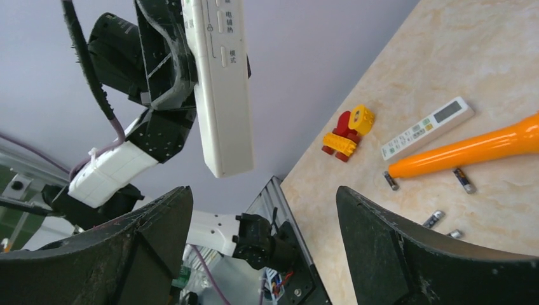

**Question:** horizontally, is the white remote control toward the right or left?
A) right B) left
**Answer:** A

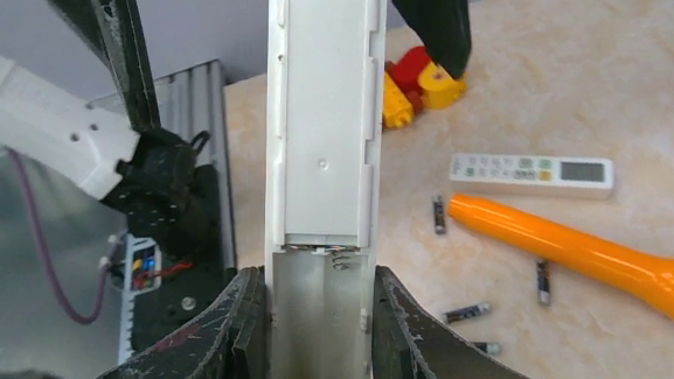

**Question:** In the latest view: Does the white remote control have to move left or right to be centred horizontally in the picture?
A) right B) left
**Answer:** B

